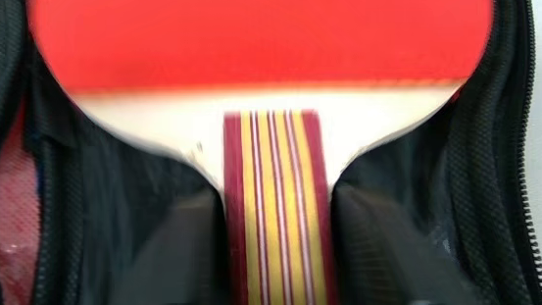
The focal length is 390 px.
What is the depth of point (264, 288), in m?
0.077
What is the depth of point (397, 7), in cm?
11.2
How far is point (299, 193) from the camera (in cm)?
8.6
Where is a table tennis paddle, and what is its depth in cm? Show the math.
Position in the image: (173, 28)
Opposite edges: (55, 76), (468, 76)
Apparent size = 468 - 55 = 413 px
True size ≈ 11.6 cm
Distance from the camera = focal length * true size / apparent size = 390 * 11.6 / 413 = 11.0 cm
